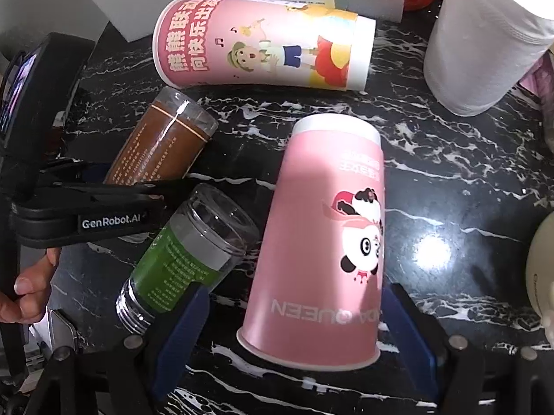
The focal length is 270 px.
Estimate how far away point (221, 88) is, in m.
0.24
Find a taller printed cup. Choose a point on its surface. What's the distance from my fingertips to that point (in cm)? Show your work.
Where the fingertips would meet: at (296, 286), depth ≈ 12.9 cm
Taller printed cup: at (312, 314), depth ≈ 12.2 cm
Forward = object depth - fingertip depth = 12.2 - 12.9 = -0.7 cm
Right of the fingertips ≈ 0.7 cm
Down from the fingertips ≈ 1.2 cm
Straight-line distance = √(forward² + right² + down²) = √((-0.7)² + 0.7² + 1.2²) = 1.6 cm
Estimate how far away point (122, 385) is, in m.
0.05
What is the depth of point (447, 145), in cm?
19.0
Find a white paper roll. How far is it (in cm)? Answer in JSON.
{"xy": [479, 52], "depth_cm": 11.6}
